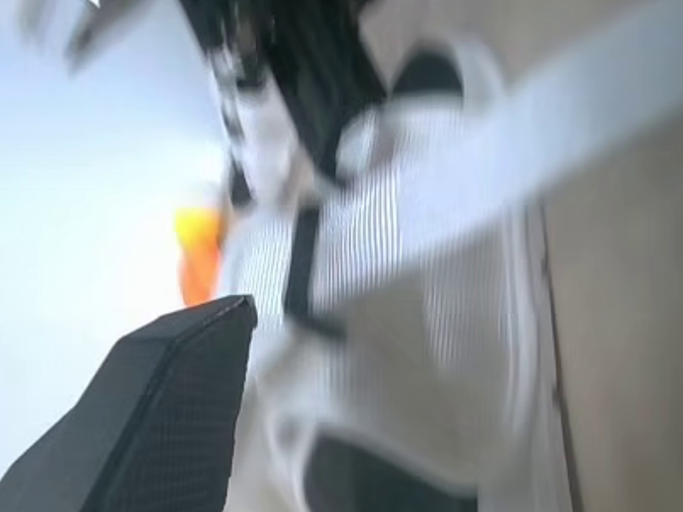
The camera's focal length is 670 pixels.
How much larger is the depth of the spot at (549, 445) than that of the spot at (2, 494), in centimetres? Roughly is fine.
10 centimeters
What depth does the camera see the spot at (102, 31) at, in centimetres? Roughly is fine.
19 centimeters
Distance of the spot at (199, 499) from the lens, in centimetres? Roughly is fine.
8 centimeters
Of the spot at (141, 380) and the spot at (539, 326), which has the smaller depth?
the spot at (141, 380)
Please report the distance between the lens and the spot at (209, 33). Answer in centimetres. Roughly is fine.
21 centimeters
